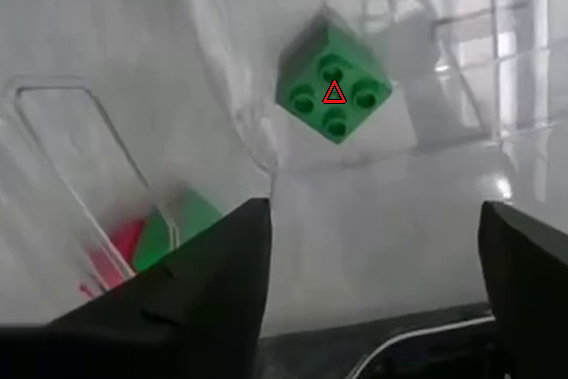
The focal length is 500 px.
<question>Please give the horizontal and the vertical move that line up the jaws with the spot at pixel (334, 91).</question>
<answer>0.9cm left / 0.5cm up.</answer>
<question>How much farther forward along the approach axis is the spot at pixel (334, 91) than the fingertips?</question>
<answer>9.1cm.</answer>
